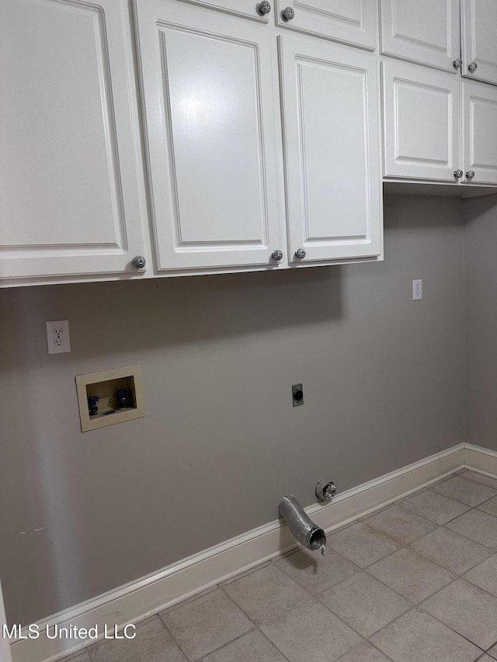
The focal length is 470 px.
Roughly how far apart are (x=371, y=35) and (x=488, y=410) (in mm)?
2056

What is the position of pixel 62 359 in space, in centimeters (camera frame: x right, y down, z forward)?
(-62, 10, 156)

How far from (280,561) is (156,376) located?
39.7 inches

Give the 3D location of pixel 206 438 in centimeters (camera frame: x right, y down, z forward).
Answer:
(-17, 43, 188)

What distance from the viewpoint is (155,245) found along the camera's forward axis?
138 cm

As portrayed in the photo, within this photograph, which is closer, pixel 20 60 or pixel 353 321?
pixel 20 60

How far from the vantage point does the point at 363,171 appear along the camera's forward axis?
176cm

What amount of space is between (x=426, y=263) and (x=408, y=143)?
81 cm

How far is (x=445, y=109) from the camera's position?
1999 mm

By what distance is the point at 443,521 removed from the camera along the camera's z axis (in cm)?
227

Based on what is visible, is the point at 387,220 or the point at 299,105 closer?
the point at 299,105

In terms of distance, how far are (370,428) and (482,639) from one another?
3.26ft

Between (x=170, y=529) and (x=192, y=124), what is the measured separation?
146 centimetres

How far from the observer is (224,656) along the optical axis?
1565 millimetres

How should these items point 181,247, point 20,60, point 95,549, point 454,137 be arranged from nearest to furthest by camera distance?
point 20,60 < point 181,247 < point 95,549 < point 454,137

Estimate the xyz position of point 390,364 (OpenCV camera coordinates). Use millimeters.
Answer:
(740, 173, 2434)

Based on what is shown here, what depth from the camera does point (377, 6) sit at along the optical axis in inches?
69.2

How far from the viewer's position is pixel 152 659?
1563 millimetres

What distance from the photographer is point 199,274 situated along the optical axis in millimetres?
1469

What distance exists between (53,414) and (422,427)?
1.95 m

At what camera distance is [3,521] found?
151cm

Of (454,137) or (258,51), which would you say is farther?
(454,137)

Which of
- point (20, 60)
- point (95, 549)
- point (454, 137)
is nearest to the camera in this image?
point (20, 60)
